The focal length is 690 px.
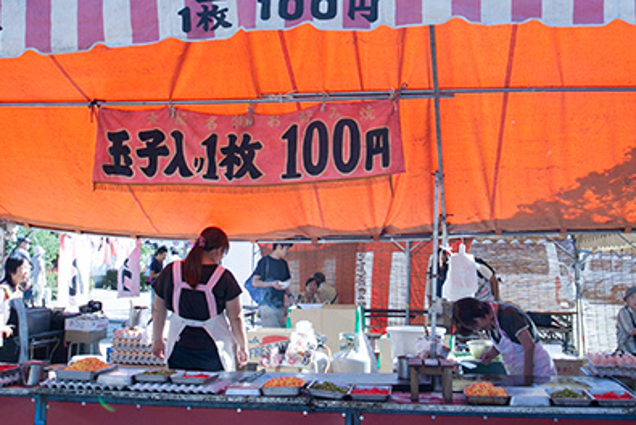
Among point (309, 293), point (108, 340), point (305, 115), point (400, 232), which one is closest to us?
point (305, 115)

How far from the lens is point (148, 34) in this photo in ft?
14.1

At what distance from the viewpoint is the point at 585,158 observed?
634 cm

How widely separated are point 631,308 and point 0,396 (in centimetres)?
753

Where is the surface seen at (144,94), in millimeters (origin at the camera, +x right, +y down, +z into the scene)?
(-1566, -1079, 6287)

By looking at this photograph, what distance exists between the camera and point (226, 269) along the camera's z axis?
5.50 meters

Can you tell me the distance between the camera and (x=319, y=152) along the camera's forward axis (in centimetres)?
610

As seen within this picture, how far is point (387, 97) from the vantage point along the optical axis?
590 cm

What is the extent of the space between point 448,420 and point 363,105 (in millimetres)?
2722

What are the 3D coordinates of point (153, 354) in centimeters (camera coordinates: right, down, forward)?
(-135, 116, 593)

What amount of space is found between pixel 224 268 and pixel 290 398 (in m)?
1.28

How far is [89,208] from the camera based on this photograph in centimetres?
789

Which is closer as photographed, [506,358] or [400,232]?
[506,358]

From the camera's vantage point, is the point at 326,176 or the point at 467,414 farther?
the point at 326,176

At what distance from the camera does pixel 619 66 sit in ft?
17.2

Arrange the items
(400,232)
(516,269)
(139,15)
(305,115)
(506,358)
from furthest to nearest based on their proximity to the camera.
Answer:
(516,269) > (400,232) > (305,115) > (506,358) > (139,15)

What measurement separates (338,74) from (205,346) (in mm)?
2442

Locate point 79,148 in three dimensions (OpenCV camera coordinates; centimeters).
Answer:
(-235, -64, 695)

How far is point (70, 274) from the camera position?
11886 mm

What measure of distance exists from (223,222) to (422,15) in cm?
436

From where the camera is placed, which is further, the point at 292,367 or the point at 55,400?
the point at 292,367

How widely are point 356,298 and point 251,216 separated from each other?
1187cm

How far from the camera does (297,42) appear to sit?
541cm
